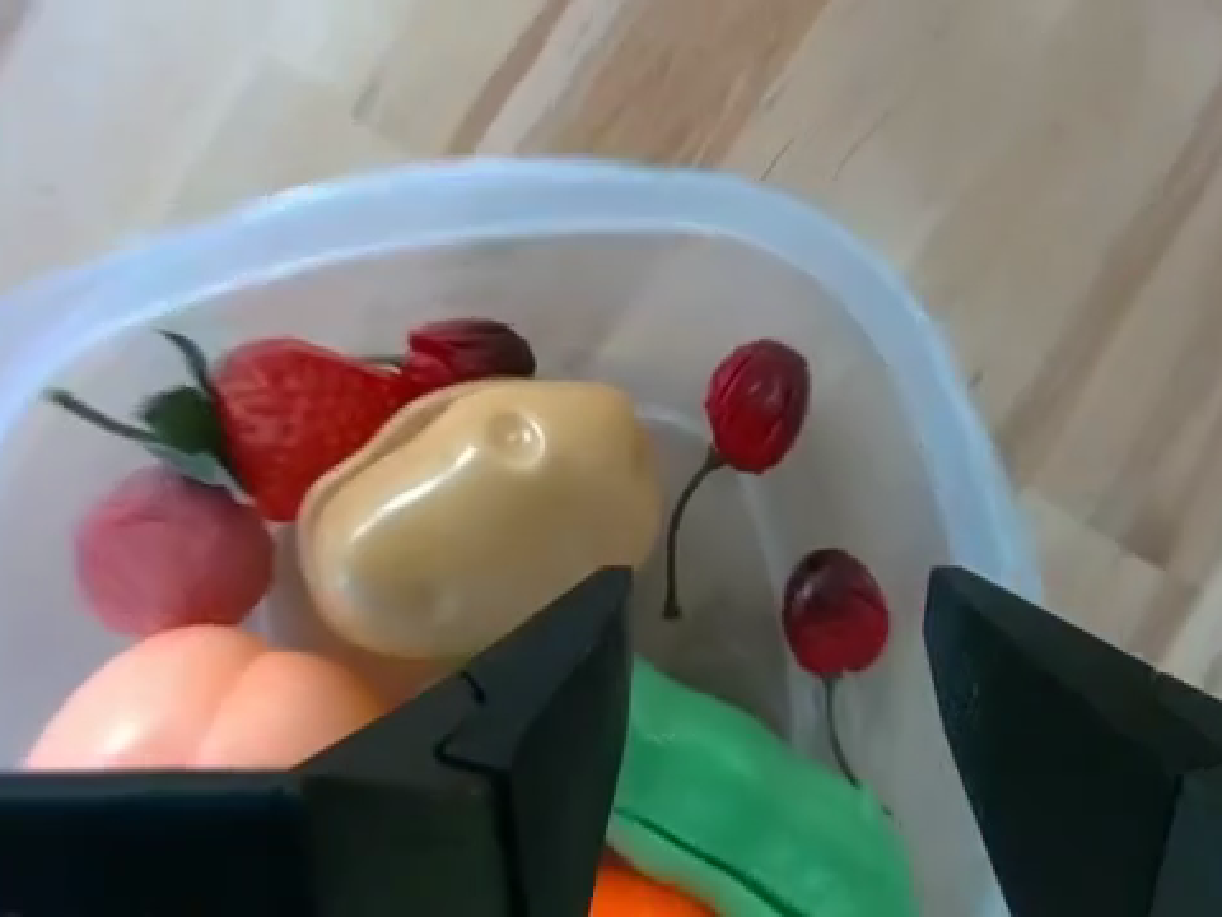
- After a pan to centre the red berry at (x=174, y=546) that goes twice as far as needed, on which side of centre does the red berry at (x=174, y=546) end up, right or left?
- right
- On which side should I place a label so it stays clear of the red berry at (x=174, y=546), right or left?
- right
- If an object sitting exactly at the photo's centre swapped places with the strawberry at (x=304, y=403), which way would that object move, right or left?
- left
